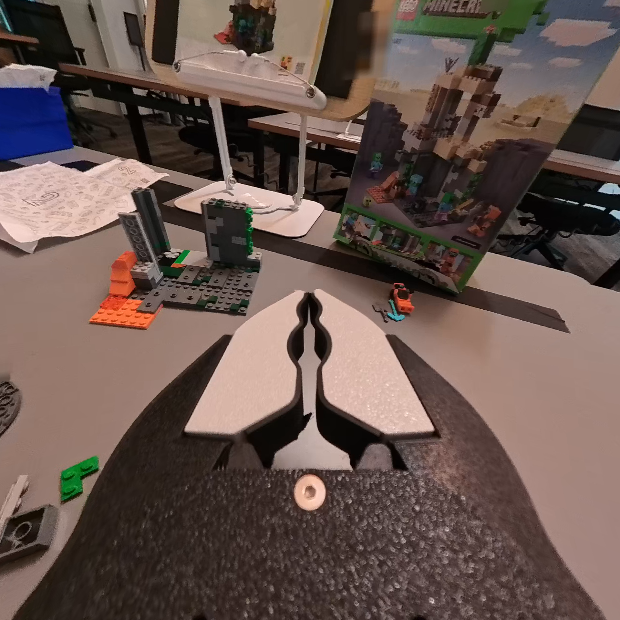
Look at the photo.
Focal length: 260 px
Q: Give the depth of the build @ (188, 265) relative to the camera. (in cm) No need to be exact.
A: 30 centimeters
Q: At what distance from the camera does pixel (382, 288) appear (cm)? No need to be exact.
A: 33 centimeters
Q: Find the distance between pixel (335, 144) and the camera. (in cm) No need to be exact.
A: 135 centimeters
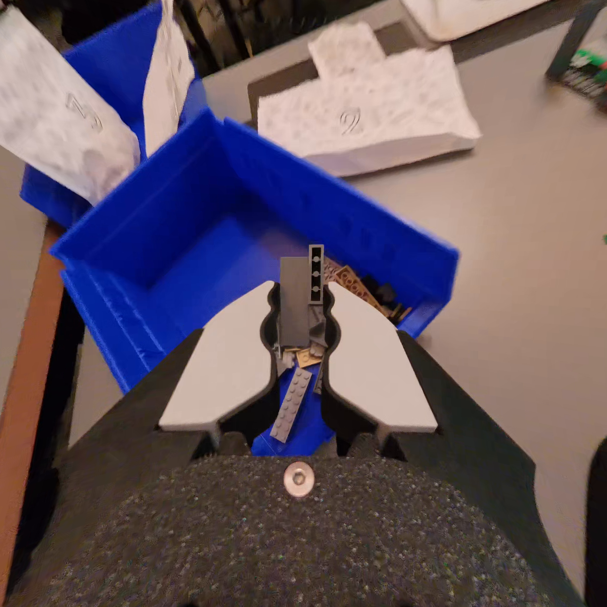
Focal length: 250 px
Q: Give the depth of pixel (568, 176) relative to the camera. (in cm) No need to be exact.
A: 25 centimeters
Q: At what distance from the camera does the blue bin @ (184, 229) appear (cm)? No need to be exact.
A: 32 centimeters
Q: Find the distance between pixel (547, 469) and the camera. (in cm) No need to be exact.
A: 19 centimeters
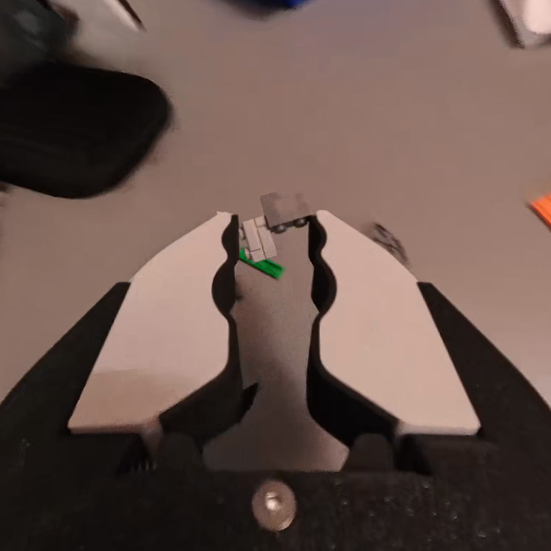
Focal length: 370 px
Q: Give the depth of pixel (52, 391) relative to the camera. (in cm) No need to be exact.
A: 7 centimeters
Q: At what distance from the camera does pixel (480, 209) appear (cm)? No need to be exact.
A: 23 centimeters
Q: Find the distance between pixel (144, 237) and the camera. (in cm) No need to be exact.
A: 26 centimeters
